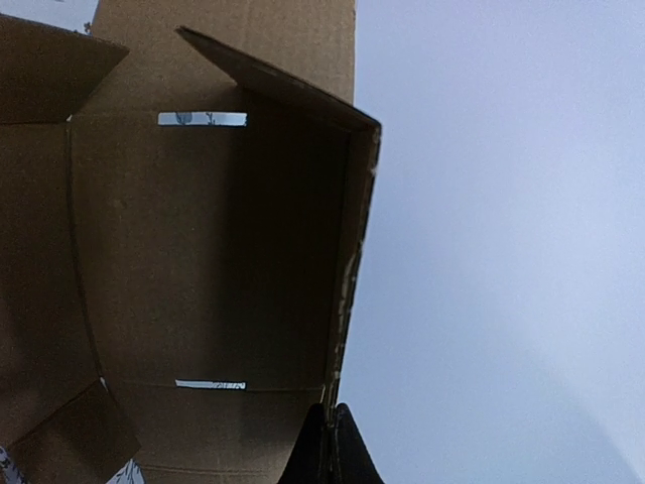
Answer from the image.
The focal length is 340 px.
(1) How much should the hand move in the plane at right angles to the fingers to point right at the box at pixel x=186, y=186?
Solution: The planar move that aligns the end effector with the box at pixel x=186, y=186 is 4.8 cm left and 5.7 cm up.
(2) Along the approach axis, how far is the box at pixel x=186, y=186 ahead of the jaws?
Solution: The approach depth from the fingertips to the box at pixel x=186, y=186 is about 4.6 cm.
